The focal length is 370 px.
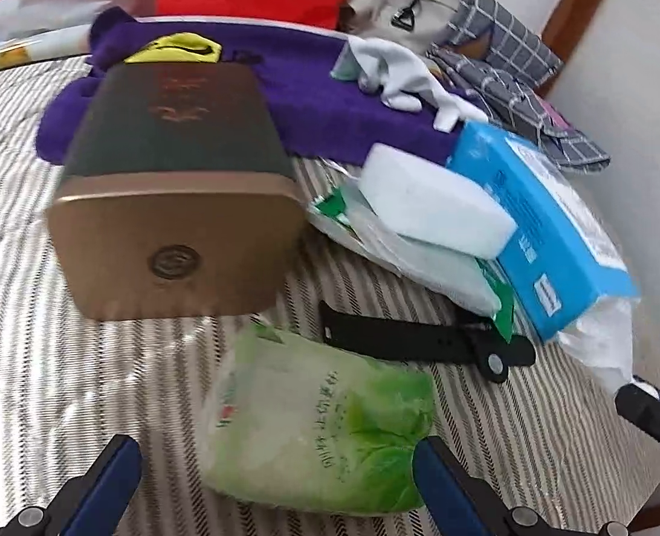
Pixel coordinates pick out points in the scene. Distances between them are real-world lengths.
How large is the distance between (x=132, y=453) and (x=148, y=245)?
6.4cm

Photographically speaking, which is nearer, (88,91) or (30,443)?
(30,443)

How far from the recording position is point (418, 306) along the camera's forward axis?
188 millimetres

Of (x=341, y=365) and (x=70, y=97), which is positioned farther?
(x=70, y=97)

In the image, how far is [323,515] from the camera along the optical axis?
0.361 ft

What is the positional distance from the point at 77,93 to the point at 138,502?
0.219 metres

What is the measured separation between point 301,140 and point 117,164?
0.147m

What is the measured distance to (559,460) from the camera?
6.30 inches

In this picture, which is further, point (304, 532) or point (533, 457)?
point (533, 457)

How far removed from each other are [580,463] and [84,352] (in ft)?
0.872

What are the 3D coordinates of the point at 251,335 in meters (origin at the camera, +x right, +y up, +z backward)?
(-0.025, -0.021, -0.115)

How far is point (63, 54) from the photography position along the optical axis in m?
0.274

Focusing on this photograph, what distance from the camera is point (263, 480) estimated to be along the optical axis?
0.092 metres

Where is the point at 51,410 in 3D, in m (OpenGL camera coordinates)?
(-0.100, -0.048, -0.099)

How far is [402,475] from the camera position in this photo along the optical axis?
10.6cm

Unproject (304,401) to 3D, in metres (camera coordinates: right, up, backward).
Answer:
(-0.007, -0.040, -0.108)

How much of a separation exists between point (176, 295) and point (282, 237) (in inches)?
1.78

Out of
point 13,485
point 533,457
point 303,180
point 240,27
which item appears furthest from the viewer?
point 240,27

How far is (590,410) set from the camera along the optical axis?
0.633 feet

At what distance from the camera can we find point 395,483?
4.09 inches

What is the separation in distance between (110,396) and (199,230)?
0.226 feet

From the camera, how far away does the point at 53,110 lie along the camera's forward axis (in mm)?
162

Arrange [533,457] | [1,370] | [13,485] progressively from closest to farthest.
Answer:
[13,485] < [1,370] < [533,457]
